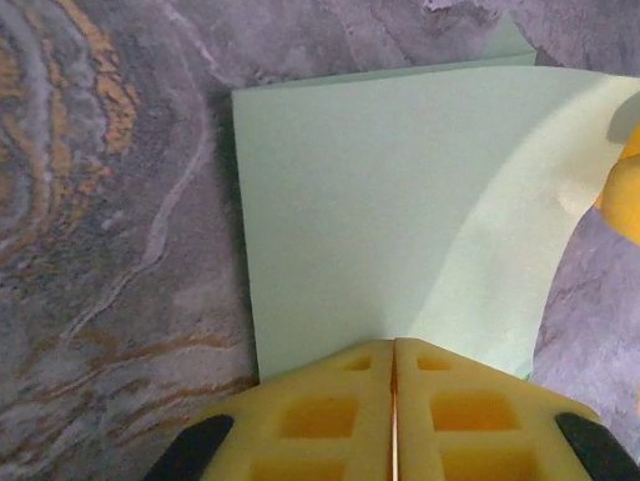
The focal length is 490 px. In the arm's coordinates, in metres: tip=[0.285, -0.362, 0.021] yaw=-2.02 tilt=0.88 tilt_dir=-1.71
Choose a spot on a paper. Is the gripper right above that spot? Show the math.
Paper: pixel (416, 200)
Spot straight below the gripper: (371, 356)
Error right in the image ≈ 0.006 m
Error up in the image ≈ 0.032 m
Image right, in the arm's axes = (cos(yaw), sin(yaw)) = (cos(-2.02), sin(-2.02)) = (-0.434, -0.901)
Image up, in the arm's axes = (-sin(yaw), cos(yaw)) = (0.901, -0.434)
Move = error right × image right + error up × image up = 0.006 × (-0.434, -0.901) + 0.032 × (0.901, -0.434) = (0.026, -0.019) m
Target = tip + move = (0.285, -0.362) + (0.026, -0.019) = (0.311, -0.381) m
Distance to move = √(0.026² + (-0.019)²) = 0.032 m
Lined up (within 0.02 m)? 0.032 ≥ 0.02, so no
